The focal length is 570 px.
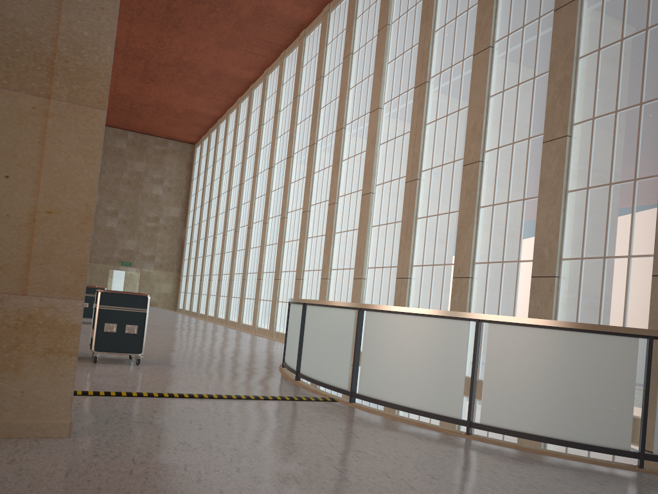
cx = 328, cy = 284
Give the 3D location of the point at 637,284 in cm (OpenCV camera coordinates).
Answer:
(654, 1, 1204)

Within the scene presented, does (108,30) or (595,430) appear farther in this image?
(595,430)

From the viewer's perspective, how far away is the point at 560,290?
13.9 m

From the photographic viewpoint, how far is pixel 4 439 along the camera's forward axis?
5721 mm

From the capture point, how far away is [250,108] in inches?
1629

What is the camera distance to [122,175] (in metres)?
57.1

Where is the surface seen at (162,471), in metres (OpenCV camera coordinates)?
(-1.52, 1.71, 5.18)

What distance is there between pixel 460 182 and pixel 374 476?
13.8 metres

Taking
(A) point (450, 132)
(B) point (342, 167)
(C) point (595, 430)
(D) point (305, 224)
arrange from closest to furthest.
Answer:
(C) point (595, 430)
(A) point (450, 132)
(B) point (342, 167)
(D) point (305, 224)

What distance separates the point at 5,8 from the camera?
5787 mm

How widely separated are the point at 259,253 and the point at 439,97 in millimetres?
18481

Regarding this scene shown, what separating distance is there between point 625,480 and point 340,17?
88.1 feet

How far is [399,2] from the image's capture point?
22.9m

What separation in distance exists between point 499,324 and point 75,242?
5.60m

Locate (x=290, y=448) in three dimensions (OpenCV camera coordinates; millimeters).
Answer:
(-444, 1869, 6499)

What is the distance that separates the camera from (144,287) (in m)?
58.0

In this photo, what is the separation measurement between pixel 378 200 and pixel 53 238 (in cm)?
1772

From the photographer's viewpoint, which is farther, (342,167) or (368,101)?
(342,167)

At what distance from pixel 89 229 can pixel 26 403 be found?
1907 mm

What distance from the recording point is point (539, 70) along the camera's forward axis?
15.4 m

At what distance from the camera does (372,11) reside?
82.3ft

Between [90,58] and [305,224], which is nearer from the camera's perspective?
[90,58]

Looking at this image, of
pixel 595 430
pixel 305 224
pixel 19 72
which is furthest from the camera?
pixel 305 224
